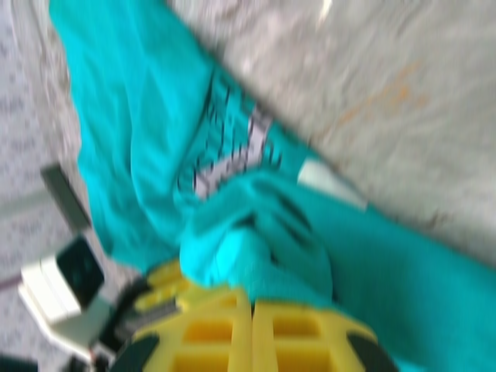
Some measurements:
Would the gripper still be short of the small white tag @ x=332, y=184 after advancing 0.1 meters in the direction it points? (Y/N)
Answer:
N
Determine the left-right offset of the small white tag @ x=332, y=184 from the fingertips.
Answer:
Right 0.035 meters
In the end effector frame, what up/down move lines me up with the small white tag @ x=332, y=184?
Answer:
Up 0.016 meters
